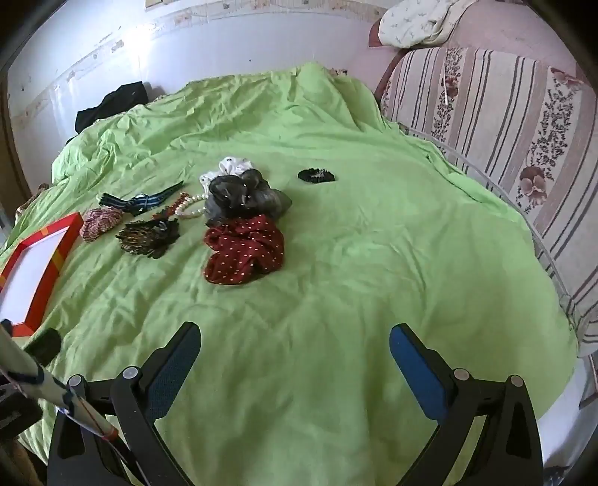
the point at (247, 419) further from lens than the point at (209, 131)
Options: No | Yes
No
the point at (330, 419) further from lens than the point at (190, 307)
Options: Yes | No
No
the point at (196, 253) further from lens than the point at (372, 290)
Options: No | Yes
Yes
Distance of the point at (482, 288) from the lens?
Options: 163 mm | 91 mm
163 mm
Find the distance between the point at (247, 419) and the point at (330, 419).
Options: 33 mm | 51 mm | 21 mm
51 mm
Estimate the true distance between the point at (190, 307) and the point at (482, 288).
Options: 131 mm | 63 mm | 271 mm
271 mm
How far is the point at (209, 131) to the point at (196, 253)?
Options: 960 mm | 406 mm | 1477 mm | 624 mm
406 mm
